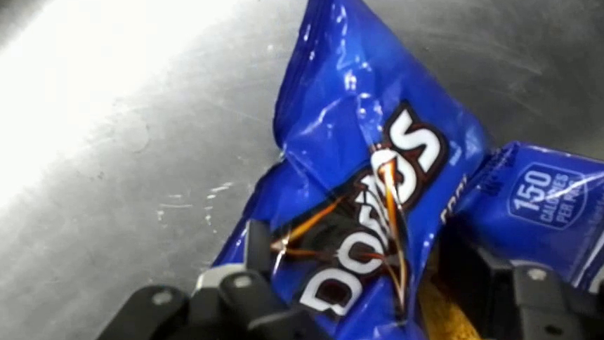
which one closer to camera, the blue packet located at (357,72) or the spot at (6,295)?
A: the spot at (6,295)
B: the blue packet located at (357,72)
B
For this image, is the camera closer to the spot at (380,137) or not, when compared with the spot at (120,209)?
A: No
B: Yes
B
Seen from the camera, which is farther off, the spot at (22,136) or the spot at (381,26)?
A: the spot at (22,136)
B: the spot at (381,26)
A
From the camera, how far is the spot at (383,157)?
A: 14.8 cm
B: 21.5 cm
A
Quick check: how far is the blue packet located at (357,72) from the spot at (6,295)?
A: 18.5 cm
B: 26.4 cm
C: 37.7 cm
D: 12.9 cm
A
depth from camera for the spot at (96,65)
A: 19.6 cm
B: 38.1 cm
A
